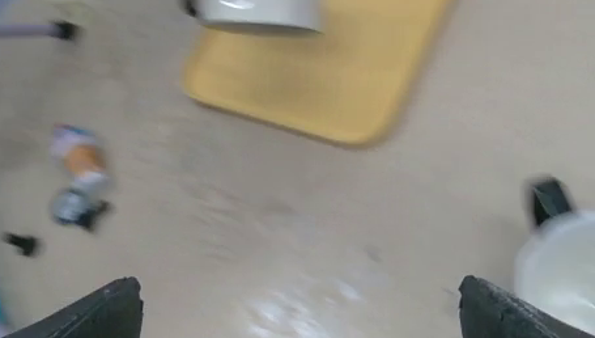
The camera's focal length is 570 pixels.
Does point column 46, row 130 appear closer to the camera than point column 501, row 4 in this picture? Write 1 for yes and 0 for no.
0
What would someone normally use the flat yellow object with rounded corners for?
Carrying or holding items
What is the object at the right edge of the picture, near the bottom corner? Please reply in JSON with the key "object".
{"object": "white rounded item with a black part sticking out"}
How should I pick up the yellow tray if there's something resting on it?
Take off whatever is on it first, or keep it level with a firm grip on both sides.
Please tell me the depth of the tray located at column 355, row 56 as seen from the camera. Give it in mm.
528 mm
